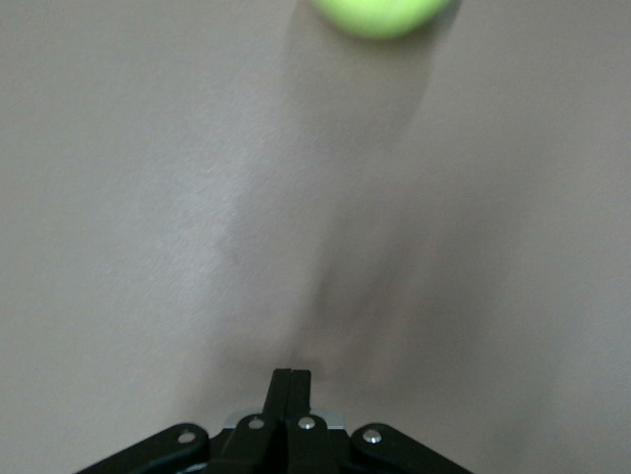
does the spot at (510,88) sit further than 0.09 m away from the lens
Yes.
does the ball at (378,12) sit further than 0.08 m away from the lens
Yes.
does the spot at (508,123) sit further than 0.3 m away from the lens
No.
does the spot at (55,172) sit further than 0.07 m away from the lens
Yes.
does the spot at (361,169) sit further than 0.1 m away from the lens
Yes.
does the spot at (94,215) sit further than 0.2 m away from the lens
No.
